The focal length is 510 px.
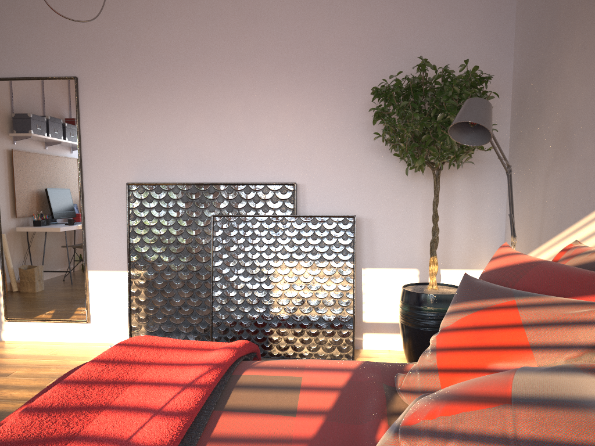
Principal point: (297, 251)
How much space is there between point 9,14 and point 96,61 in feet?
2.40

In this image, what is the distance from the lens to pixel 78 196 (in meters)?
3.89

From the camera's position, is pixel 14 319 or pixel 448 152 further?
pixel 14 319

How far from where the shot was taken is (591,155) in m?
2.43

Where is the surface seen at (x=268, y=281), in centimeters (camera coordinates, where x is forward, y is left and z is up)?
(364, 21, -22)

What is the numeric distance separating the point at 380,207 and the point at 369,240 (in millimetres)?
248

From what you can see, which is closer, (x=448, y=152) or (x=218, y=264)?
(x=448, y=152)

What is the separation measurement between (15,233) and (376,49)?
9.94 ft

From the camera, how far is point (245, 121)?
12.2ft

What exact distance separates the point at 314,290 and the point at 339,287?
0.18 metres

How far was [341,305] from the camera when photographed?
360 centimetres

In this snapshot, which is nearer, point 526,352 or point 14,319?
point 526,352

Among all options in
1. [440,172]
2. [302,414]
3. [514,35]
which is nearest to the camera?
[302,414]

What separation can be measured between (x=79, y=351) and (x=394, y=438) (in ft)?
10.9

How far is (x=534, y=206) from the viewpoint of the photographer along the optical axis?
10.3 feet

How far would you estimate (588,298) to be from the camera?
1559 mm

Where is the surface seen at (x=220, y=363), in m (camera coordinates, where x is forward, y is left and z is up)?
(1.70, 0.25, -0.37)

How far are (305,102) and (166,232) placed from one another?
1.38 m

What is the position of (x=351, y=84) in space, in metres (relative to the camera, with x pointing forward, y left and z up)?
(3.64, -0.38, 1.18)

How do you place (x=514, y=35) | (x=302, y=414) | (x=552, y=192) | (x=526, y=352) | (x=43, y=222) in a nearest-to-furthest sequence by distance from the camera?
(x=526, y=352), (x=302, y=414), (x=552, y=192), (x=514, y=35), (x=43, y=222)

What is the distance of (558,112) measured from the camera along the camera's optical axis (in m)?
2.81

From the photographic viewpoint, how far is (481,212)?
3684 mm

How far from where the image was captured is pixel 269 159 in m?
3.75
